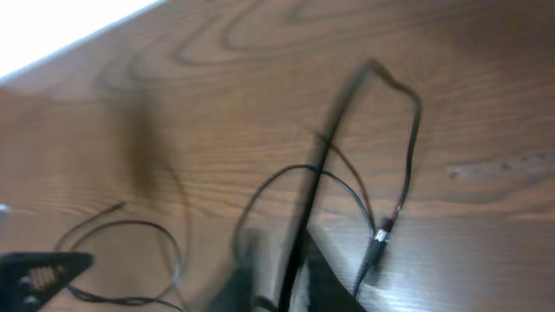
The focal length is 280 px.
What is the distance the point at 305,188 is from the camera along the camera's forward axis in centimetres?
33.1

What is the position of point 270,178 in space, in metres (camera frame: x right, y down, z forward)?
(-0.005, 0.029, 0.353)

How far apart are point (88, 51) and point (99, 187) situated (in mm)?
272

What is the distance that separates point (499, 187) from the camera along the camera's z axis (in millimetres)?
246

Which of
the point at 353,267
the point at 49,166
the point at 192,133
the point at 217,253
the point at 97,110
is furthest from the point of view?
the point at 49,166

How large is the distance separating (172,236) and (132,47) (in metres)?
0.333

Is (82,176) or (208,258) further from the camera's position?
(82,176)

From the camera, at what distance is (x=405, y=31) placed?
0.938 feet

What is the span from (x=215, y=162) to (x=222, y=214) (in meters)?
0.073

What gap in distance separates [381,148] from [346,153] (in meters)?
0.038

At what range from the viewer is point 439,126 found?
269mm

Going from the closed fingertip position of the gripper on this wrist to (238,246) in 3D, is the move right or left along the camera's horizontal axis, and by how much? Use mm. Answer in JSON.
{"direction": "left", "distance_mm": 47}

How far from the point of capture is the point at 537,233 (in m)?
0.234

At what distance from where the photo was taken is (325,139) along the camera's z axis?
1.056 feet

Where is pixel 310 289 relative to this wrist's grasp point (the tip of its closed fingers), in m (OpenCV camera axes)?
(0.008, -0.005, -0.034)

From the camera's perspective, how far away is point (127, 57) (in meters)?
0.496

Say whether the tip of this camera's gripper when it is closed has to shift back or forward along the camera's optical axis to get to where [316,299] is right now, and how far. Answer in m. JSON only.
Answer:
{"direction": "back", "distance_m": 0.038}

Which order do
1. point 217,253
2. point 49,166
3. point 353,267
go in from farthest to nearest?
1. point 49,166
2. point 217,253
3. point 353,267

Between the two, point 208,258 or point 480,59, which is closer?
point 480,59

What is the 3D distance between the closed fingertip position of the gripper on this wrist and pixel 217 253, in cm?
32.2

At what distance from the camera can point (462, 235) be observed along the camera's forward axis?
0.845ft

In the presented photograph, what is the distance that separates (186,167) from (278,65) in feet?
0.665

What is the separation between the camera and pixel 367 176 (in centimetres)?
29.9

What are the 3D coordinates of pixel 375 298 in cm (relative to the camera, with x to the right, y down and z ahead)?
(10.4, 15.0, 29.1)

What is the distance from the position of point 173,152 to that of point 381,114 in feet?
0.998

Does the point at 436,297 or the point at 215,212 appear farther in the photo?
the point at 215,212

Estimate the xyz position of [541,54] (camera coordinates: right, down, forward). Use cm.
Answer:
(22.5, -8.5, 23.6)
